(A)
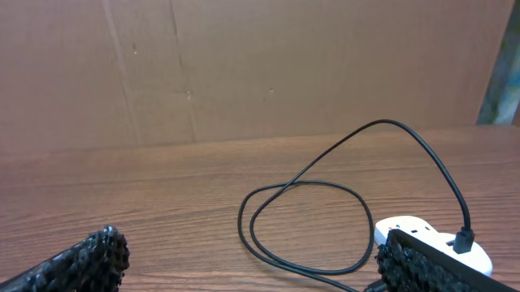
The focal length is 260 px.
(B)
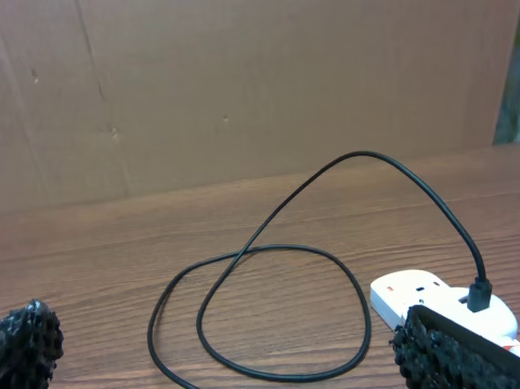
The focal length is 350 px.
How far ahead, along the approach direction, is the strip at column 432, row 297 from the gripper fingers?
around 144mm
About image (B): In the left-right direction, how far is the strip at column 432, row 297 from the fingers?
right by 155mm
